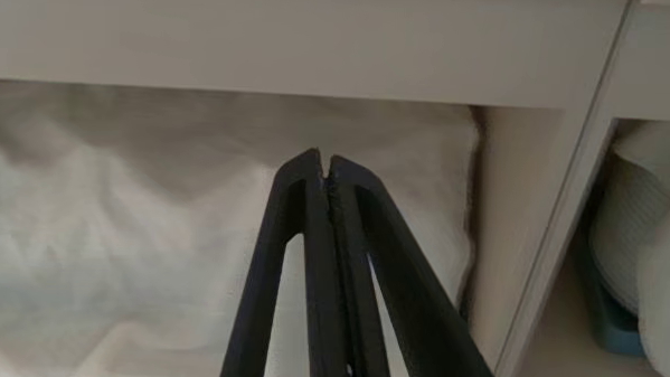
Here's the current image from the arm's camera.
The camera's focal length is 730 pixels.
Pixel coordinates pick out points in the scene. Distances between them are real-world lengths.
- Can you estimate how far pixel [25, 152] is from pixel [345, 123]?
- About 0.355 meters, straight-line.
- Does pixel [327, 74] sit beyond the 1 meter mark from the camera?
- no
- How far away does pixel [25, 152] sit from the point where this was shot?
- The camera is 0.778 meters from pixel [25, 152].
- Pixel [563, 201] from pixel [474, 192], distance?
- About 0.226 meters.
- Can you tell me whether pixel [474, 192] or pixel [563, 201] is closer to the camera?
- It looks like pixel [563, 201] is nearer.
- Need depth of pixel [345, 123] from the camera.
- Depth: 0.799 meters.
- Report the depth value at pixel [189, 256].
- About 0.761 meters.
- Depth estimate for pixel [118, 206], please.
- Depth: 0.749 meters.
